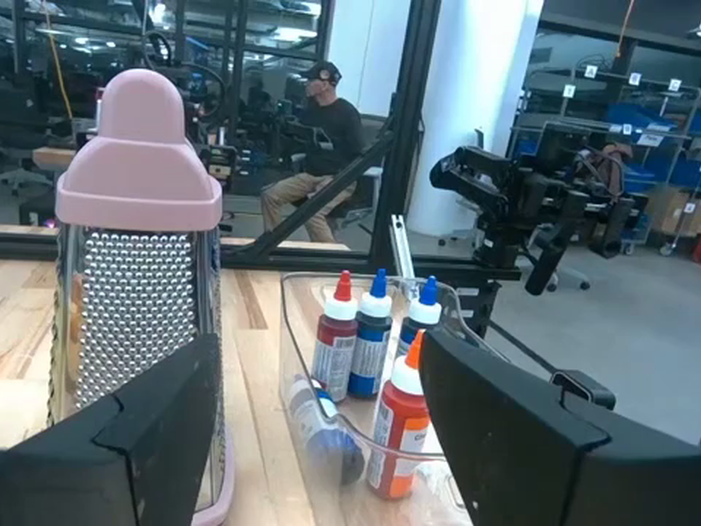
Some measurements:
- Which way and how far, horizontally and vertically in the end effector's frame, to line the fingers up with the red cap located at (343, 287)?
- Right: 0.042 m / down: 0.103 m.
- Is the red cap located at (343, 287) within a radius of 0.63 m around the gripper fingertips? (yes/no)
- Yes.
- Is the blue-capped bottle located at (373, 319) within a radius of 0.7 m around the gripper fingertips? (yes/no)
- Yes.
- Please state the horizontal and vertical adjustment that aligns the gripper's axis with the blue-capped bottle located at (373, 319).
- Right: 0.069 m / down: 0.132 m.
